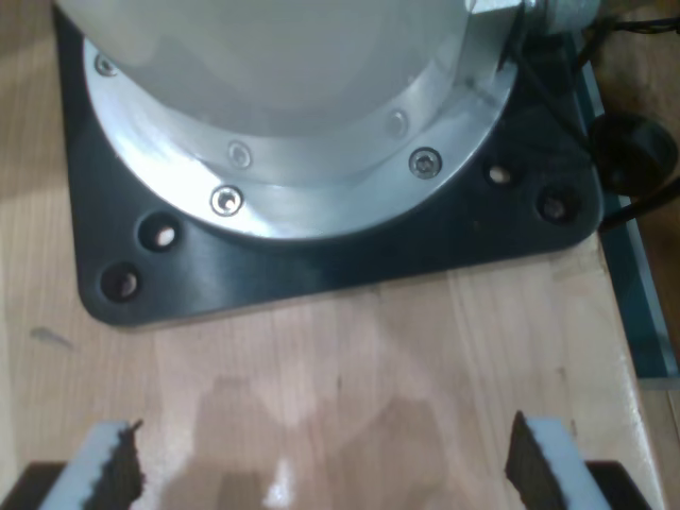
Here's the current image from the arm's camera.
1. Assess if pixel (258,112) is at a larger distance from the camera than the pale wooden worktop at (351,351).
no
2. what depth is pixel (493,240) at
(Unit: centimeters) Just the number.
17.7
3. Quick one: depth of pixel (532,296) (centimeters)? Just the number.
17.8
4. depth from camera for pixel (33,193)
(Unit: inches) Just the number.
7.6
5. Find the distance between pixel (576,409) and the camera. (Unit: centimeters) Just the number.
17.2
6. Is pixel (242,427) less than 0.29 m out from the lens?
yes
